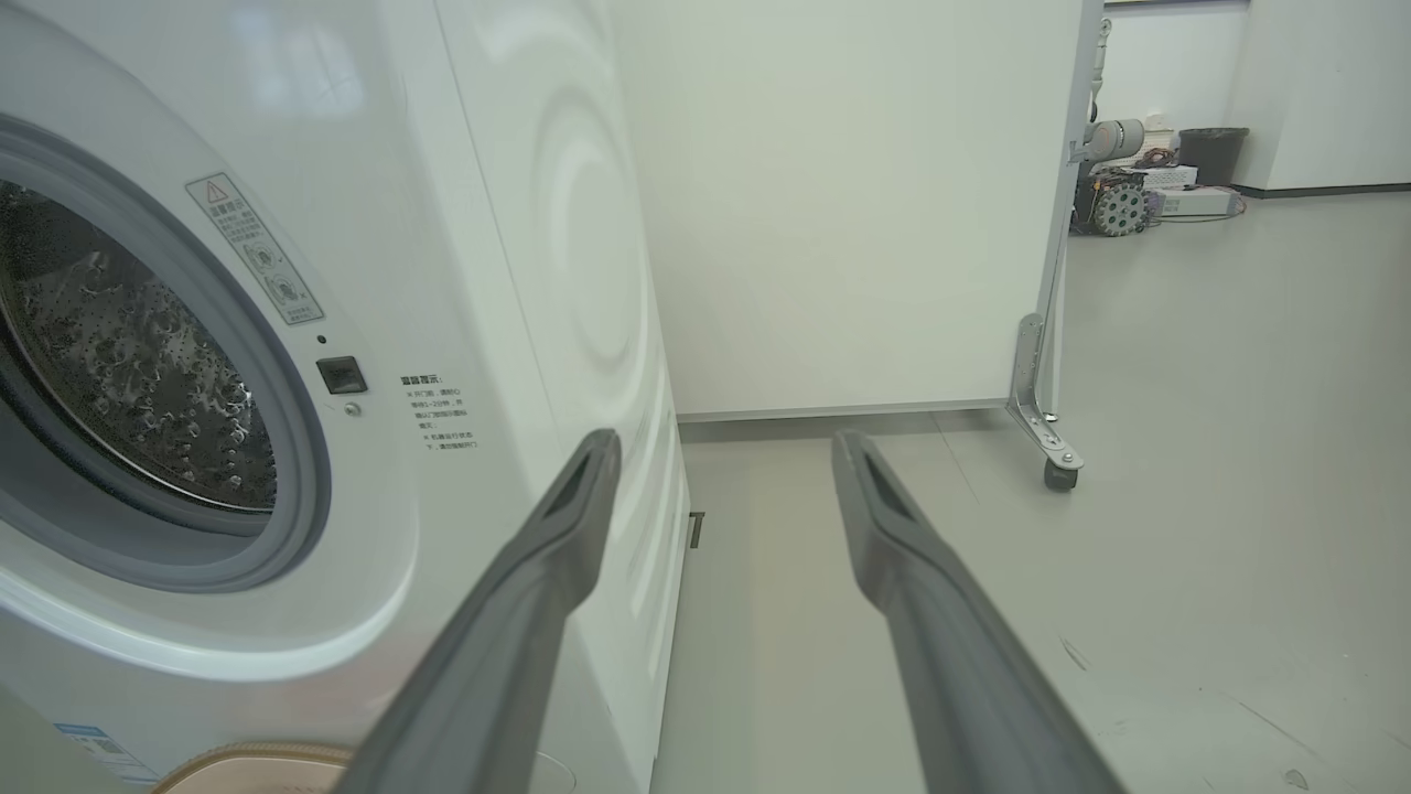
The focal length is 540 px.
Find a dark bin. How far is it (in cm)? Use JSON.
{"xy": [1213, 154], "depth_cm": 231.9}
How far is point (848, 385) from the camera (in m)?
0.941
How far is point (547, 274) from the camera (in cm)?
34.8
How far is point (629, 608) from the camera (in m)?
0.482
